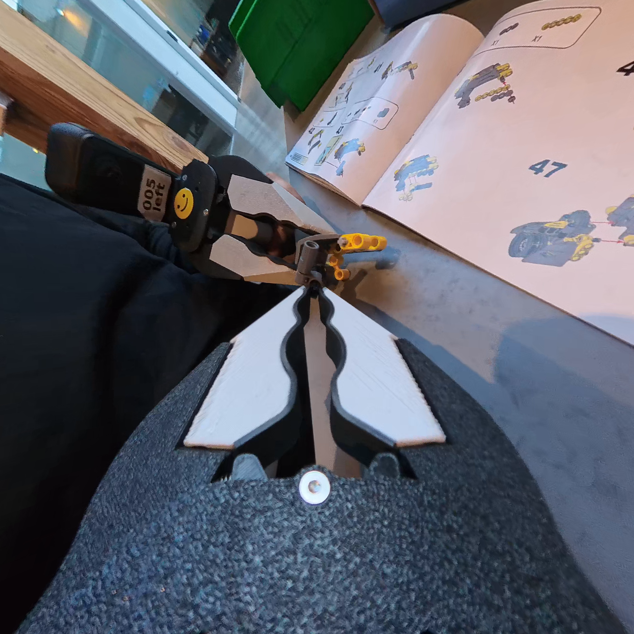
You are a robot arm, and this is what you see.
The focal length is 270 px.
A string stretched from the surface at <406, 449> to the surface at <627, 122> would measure sixteen centimetres.
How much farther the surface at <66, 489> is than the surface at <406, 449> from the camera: eleven centimetres.
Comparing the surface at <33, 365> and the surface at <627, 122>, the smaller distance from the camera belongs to the surface at <627, 122>.
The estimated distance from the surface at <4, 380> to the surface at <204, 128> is four hundred eighty-six centimetres.
